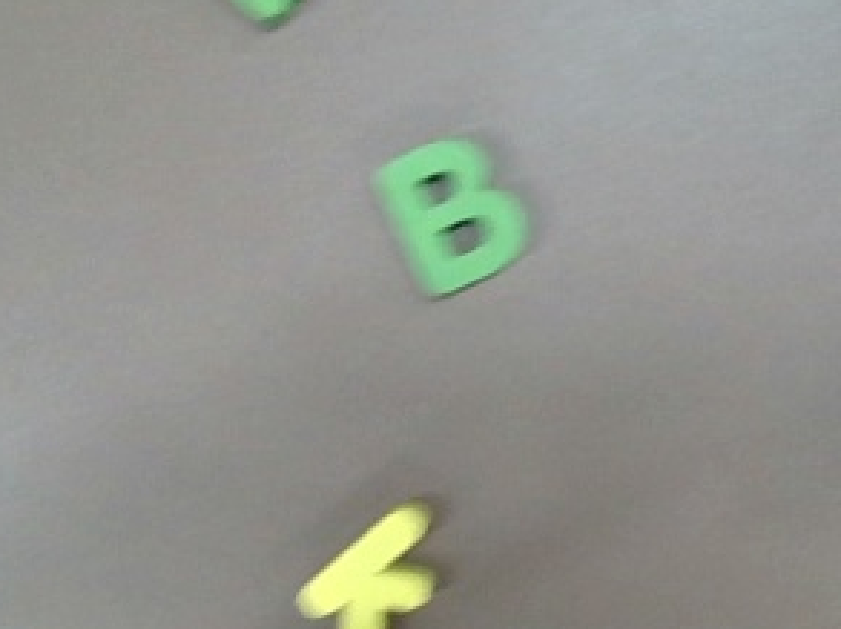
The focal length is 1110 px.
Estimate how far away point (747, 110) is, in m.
0.240
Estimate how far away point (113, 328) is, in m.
0.255
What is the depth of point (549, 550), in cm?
26.0
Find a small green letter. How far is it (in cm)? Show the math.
Position in the image: (446, 265)
Opposite edges: (422, 147), (487, 278)
Size in pixels = √((487 − 422)² + (278 − 147)²) = 146 px
Physical size ≈ 3.1 cm
Depth = focal length × physical size / size in pixels = 1110 × 3.1 / 146 = 23.6 cm
